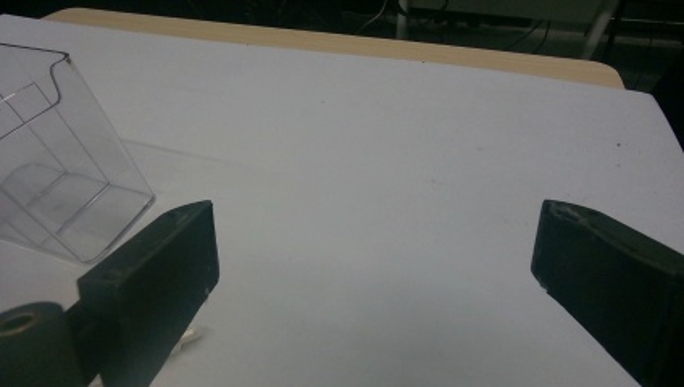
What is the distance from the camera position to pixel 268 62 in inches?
14.37

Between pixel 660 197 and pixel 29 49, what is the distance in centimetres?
36.6

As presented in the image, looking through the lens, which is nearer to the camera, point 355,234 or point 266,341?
point 266,341

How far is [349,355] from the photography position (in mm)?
164

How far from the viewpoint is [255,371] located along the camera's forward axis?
0.161m

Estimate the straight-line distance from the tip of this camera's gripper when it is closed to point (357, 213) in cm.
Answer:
10.9

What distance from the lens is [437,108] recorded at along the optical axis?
29.3cm

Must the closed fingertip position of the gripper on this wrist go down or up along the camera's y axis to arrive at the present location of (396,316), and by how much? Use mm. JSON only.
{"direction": "down", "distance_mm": 55}

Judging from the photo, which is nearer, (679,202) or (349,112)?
(679,202)

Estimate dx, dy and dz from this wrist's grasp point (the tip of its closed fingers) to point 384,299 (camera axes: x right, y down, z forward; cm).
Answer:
(1.4, 4.9, 7.0)

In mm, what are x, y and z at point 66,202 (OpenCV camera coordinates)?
(-147, 5, 186)

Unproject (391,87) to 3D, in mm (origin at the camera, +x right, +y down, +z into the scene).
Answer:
(45, -96, 319)

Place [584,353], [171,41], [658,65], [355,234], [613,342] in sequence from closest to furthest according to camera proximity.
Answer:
[613,342] < [584,353] < [355,234] < [171,41] < [658,65]

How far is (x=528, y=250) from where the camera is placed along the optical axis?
0.647ft

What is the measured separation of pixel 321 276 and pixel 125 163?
136 mm

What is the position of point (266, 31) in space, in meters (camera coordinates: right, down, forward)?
(-0.099, -0.215, 0.464)

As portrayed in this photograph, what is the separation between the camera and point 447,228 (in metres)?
0.211

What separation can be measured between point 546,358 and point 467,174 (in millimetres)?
120

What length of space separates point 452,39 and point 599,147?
1585 mm

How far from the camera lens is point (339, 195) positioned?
0.232 meters

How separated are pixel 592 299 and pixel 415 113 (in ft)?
0.766

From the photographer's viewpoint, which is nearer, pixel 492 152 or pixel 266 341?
pixel 266 341

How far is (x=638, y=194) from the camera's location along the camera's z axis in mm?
221

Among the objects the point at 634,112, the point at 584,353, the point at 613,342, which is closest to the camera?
the point at 613,342

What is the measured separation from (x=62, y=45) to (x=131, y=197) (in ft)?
1.103

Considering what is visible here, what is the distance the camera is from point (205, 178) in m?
0.250

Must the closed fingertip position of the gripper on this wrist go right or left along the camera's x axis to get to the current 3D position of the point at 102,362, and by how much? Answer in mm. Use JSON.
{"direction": "left", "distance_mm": 49}
